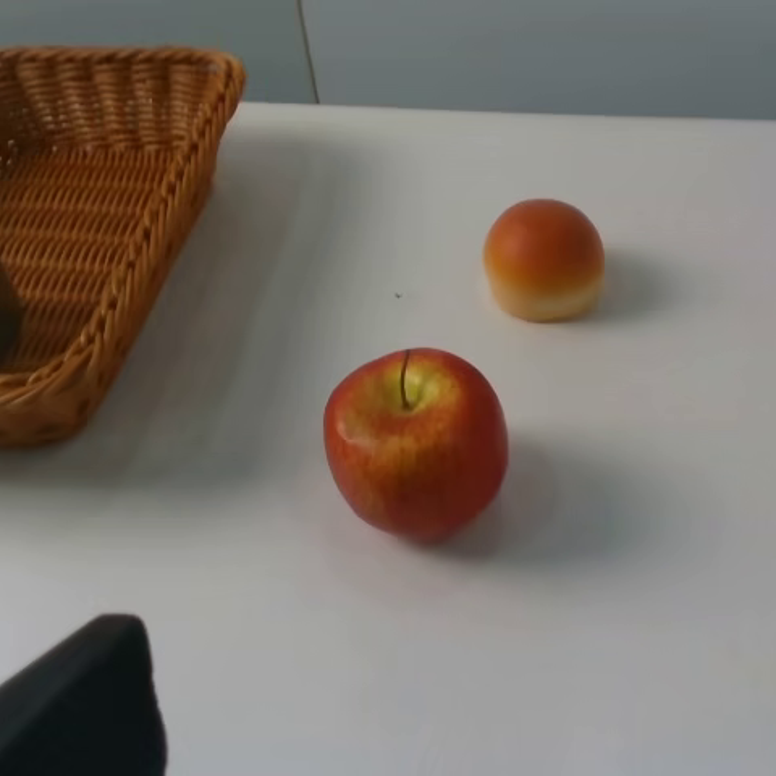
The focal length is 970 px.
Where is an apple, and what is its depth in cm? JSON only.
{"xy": [416, 437], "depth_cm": 39.1}
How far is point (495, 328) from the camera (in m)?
0.529
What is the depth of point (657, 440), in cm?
47.4
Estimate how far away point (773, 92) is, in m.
0.787
